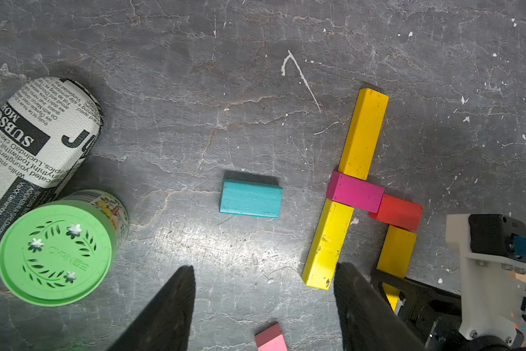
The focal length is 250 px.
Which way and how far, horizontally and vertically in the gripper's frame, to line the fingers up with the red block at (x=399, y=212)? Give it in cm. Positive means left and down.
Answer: (-15.5, +10.7)
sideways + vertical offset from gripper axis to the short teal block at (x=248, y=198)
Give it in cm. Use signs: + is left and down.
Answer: (+1.7, +6.5)
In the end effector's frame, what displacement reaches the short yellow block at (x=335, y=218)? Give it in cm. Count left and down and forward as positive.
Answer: (-7.6, +9.9, +14.0)
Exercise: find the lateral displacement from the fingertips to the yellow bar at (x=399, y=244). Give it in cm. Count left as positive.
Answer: -15.6
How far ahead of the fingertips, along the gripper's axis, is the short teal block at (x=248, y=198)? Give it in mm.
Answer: 128
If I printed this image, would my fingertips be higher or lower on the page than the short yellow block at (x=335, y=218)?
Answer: Lower
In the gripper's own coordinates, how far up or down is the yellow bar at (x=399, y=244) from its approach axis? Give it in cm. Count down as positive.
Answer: +14.0
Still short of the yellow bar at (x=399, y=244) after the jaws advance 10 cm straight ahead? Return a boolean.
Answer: True
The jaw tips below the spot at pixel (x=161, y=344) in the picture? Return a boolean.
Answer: False
